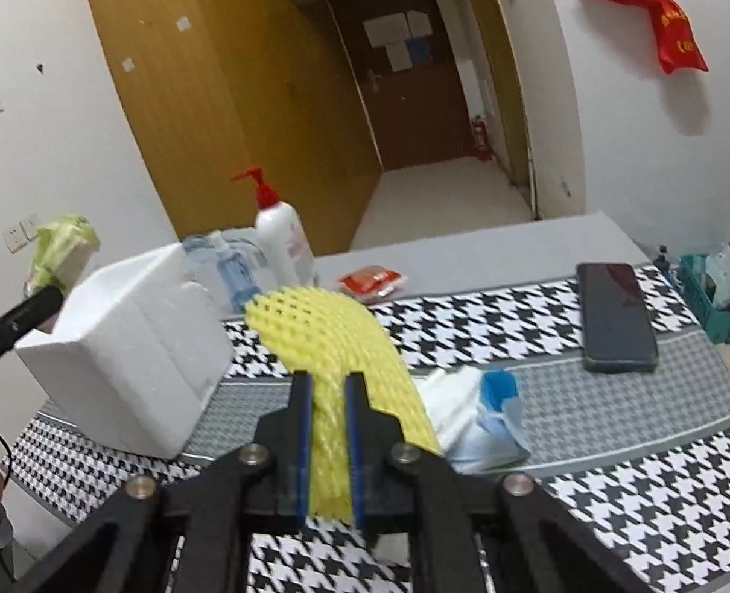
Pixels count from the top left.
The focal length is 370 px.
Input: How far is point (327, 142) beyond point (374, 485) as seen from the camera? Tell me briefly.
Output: Point (327, 142) is farther by 2.28 m.
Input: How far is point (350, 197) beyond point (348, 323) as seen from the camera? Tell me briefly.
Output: Point (350, 197) is farther by 2.55 m.
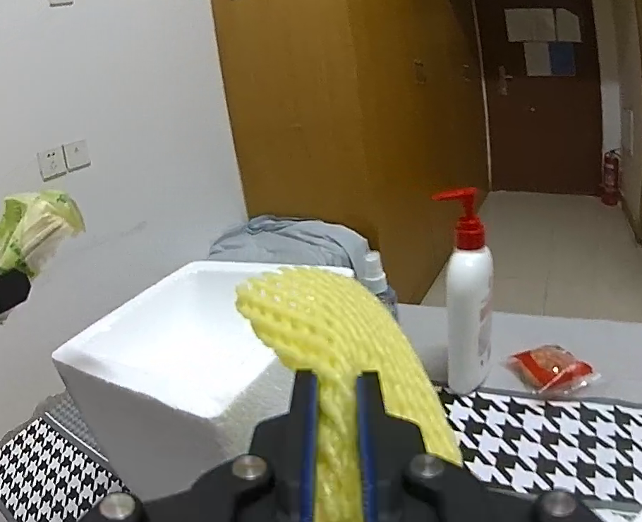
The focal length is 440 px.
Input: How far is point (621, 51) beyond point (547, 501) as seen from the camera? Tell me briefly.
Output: Point (621, 51) is farther by 2.36 m.
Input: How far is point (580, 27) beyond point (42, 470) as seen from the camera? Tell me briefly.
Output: Point (580, 27) is farther by 2.36 m.
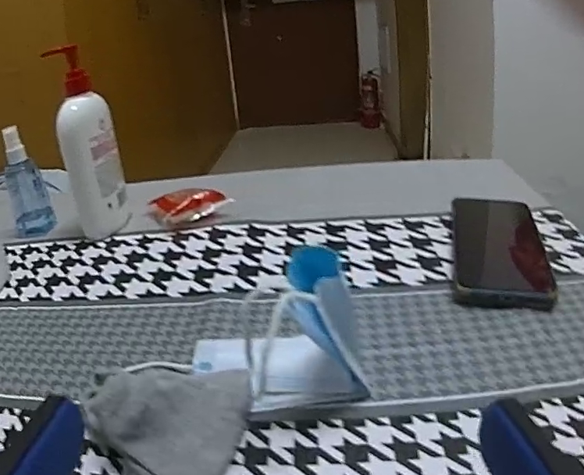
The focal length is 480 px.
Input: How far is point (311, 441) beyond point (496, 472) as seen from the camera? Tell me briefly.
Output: Point (311, 441) is farther by 0.13 m.
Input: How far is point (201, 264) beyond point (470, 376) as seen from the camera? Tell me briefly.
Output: Point (201, 264) is farther by 0.15 m.
